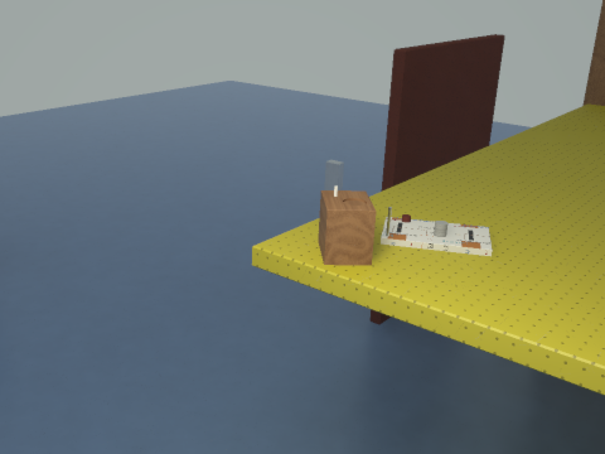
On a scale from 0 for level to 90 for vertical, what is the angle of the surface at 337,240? 90°
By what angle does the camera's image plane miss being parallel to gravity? 21°
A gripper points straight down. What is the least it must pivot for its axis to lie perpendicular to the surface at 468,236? 0°
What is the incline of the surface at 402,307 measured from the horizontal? 89°
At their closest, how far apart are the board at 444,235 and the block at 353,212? 2.4 centimeters
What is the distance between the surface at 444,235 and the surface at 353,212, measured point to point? 16.7 centimeters
